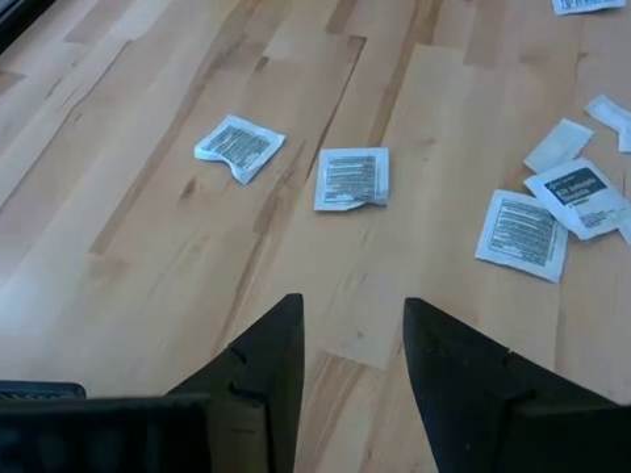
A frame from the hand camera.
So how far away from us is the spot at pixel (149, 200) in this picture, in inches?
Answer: 12.5 inches
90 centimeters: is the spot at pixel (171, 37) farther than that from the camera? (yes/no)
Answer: no
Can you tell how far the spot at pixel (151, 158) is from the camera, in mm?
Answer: 338 millimeters
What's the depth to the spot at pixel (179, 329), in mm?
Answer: 263 millimeters
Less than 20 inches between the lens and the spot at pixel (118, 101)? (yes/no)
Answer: yes
